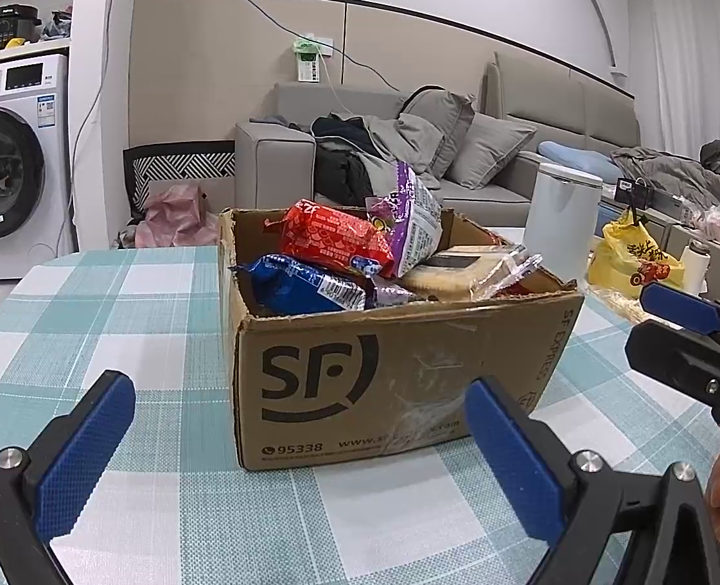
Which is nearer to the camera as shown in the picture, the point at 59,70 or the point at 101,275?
the point at 101,275

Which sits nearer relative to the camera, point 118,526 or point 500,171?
point 118,526

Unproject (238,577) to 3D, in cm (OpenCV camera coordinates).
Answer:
(-6.0, 16.4, 17.4)

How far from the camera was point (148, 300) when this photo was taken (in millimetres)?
431

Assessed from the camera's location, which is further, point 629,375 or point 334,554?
point 629,375

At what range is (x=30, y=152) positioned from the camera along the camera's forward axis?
4.044 feet

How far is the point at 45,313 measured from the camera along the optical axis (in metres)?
0.361

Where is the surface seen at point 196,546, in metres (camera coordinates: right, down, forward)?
(-0.089, 0.155, 0.185)

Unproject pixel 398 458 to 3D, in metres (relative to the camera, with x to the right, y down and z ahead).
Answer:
(0.032, 0.124, 0.278)

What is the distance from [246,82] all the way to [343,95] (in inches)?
25.37

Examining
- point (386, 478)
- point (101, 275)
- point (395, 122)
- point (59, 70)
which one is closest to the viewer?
point (386, 478)

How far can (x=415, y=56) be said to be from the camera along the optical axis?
2.462m

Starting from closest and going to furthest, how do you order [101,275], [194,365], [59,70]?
1. [194,365]
2. [101,275]
3. [59,70]

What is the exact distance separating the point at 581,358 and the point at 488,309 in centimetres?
27.3

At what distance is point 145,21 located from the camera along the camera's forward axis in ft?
5.991

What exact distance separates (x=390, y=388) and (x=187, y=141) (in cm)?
256.7

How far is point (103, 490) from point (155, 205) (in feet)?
7.930

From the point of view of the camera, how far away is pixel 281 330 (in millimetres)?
195

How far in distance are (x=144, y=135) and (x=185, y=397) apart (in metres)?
2.518

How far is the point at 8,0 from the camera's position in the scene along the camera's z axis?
3.678 ft

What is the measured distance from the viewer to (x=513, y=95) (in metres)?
2.635

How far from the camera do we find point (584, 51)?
2849 millimetres

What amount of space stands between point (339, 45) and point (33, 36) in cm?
197.5
